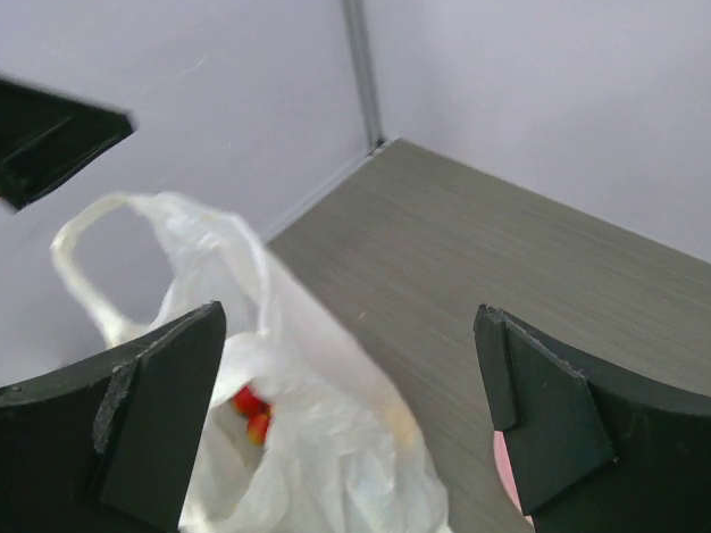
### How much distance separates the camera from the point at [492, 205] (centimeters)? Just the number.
75.3

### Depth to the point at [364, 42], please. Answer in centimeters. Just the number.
81.2

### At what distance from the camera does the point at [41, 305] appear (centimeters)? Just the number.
64.4

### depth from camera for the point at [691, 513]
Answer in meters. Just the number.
0.059

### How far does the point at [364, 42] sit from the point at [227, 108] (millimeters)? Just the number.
296

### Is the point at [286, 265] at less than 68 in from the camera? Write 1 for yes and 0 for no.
1

